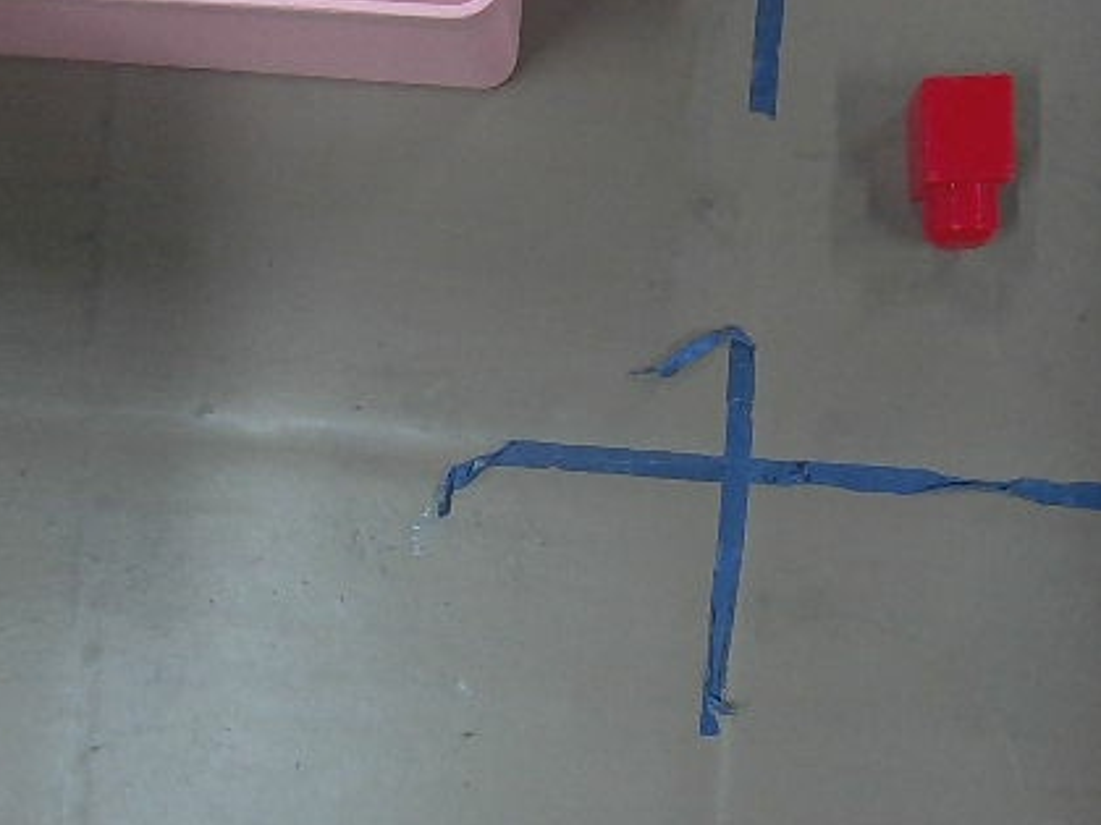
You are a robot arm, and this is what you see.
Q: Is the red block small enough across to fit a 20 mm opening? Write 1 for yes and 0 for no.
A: 0
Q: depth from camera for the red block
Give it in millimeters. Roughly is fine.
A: Around 426 mm.
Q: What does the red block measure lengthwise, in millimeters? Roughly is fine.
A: Around 59 mm.
